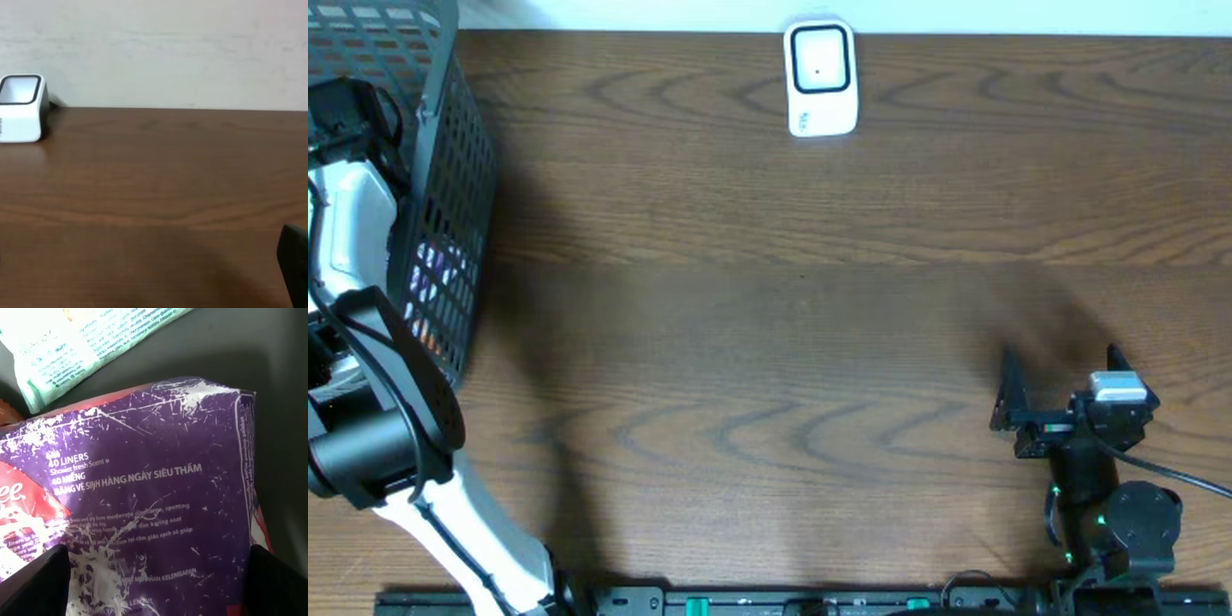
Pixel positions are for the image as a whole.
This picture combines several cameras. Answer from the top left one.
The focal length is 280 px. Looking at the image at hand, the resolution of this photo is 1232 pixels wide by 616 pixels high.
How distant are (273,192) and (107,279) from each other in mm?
243

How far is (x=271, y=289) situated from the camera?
260 mm

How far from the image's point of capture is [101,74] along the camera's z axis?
56.5cm

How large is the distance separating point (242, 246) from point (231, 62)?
39.1cm

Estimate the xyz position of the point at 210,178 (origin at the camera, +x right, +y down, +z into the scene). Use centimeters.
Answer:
(8.0, 3.5, 40.0)

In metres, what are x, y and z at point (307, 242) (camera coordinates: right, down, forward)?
(0.044, 0.026, 0.083)

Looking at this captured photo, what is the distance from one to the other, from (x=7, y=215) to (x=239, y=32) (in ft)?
1.645

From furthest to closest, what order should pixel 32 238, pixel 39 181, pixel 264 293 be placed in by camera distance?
pixel 39 181, pixel 32 238, pixel 264 293

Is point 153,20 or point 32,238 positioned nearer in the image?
point 32,238

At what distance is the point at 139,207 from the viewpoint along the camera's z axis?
343 millimetres

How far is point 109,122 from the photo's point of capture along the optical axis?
0.540 m

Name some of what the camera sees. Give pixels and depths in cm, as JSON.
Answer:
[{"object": "scanner", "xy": [16, 109], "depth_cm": 43.4}]

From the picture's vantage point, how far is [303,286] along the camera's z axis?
87 millimetres

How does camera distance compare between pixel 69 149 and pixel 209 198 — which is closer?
pixel 209 198

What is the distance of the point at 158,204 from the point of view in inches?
13.74

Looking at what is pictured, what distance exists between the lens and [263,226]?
1.065 feet

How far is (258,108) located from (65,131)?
410mm

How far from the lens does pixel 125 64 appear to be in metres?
0.557
